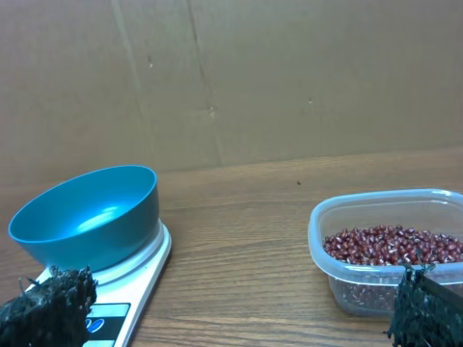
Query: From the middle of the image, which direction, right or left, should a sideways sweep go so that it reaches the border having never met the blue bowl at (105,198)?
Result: right
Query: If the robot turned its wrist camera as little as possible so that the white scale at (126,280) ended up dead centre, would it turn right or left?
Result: left
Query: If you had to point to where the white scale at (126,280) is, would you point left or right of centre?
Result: left
